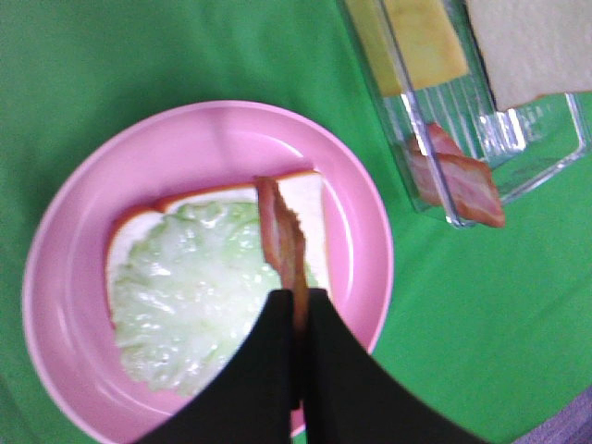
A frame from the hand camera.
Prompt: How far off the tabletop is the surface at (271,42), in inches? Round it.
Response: 0

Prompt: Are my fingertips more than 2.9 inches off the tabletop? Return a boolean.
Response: True

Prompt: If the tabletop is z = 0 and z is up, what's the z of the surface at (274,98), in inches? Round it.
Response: 0

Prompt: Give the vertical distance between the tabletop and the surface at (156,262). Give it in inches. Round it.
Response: 1

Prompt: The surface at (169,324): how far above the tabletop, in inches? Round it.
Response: 1

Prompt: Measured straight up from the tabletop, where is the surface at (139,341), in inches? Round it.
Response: 1

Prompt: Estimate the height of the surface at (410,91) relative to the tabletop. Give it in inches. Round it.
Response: 2

